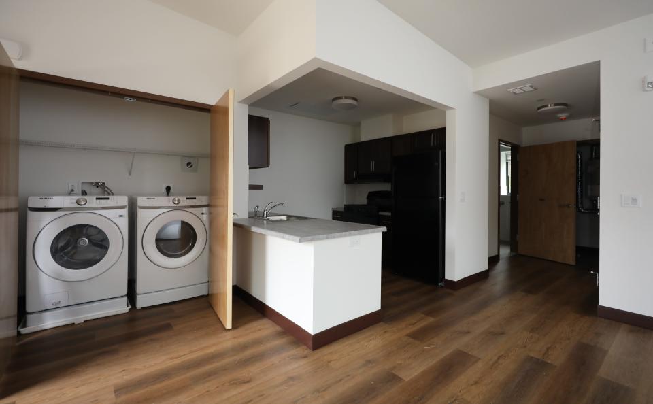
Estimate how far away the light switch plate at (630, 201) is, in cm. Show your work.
Opposite edges: (620, 200), (640, 201)
Physical size ≈ 17.7 cm
Size in pixels = √((640 − 620)² + (201 − 200)²) = 20 px
Focal length ≈ 300 px
Distance = focal length × physical size ÷ size in pixels = 300 × 17.7 ÷ 20 = 265.5 cm
